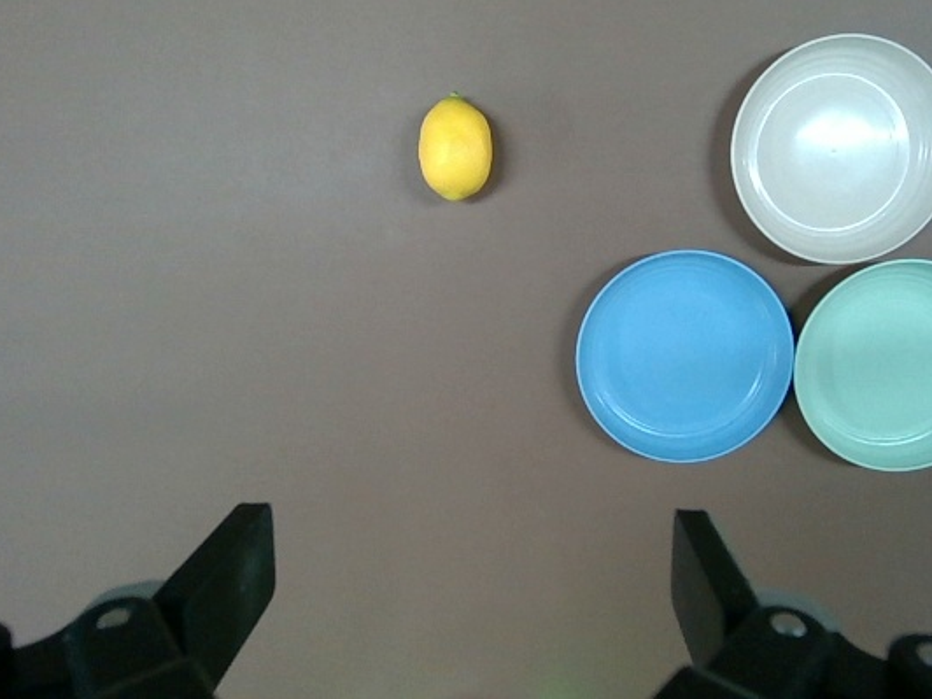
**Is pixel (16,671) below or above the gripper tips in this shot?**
In the shot, pixel (16,671) is below the gripper tips.

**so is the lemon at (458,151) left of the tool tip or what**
Yes.

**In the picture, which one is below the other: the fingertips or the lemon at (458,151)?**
In the picture, the fingertips are below the lemon at (458,151).

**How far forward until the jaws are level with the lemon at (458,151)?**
Measured along the approach axis, the fingertips are short of the lemon at (458,151) by 0.414 m.

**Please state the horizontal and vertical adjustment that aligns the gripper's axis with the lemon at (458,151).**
To line the gripper up with the lemon at (458,151) in its own frame, it should move 0.039 m left and 0.138 m up.

